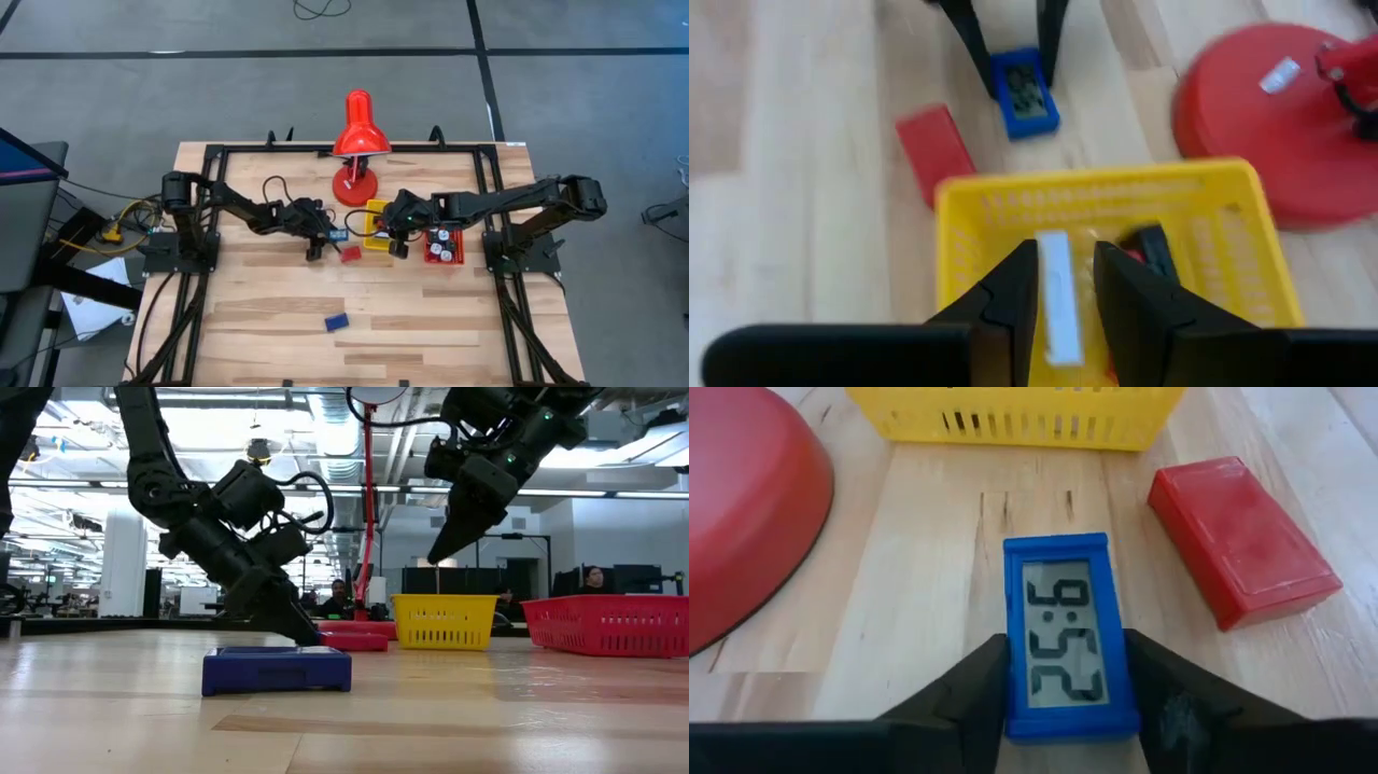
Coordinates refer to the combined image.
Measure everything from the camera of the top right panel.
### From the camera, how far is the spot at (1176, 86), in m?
0.248 meters.

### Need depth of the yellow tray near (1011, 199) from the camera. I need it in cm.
17.8 centimeters.

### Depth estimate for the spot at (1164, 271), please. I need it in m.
0.174 meters.

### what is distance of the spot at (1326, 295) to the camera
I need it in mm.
208 millimeters.

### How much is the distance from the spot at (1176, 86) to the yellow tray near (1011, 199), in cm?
15.5 centimeters.

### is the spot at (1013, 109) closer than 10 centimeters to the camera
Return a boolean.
False

